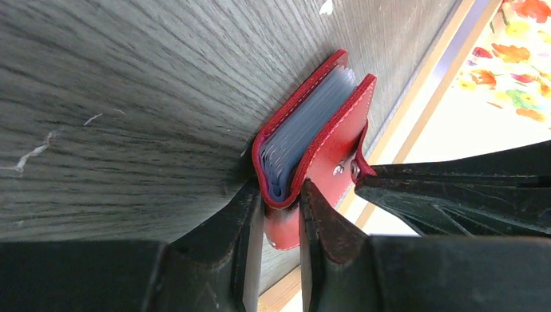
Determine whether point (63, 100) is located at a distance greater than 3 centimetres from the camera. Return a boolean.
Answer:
True
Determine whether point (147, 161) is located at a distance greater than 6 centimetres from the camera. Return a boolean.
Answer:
True
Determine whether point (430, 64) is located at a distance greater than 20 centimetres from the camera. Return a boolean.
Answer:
True
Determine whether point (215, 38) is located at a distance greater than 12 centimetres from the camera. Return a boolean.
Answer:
False
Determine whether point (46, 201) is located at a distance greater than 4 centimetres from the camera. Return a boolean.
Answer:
True
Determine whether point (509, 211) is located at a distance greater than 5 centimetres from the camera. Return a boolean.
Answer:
True
